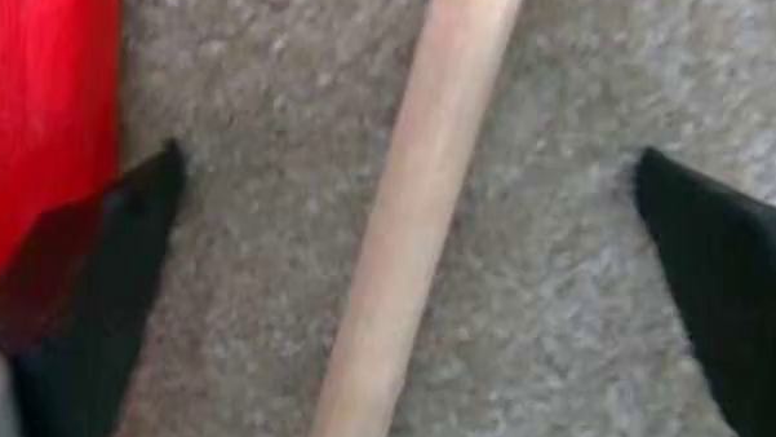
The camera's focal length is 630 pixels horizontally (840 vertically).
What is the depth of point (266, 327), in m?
0.140
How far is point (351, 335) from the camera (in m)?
0.130
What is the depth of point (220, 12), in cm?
12.9
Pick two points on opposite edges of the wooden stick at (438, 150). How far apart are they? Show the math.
Actual size ~ 1.5 cm
Edge pixels: (392, 137), (469, 160)
Size in pixels = sqrt((469 - 392)**2 + (160 - 137)**2) = 80 px
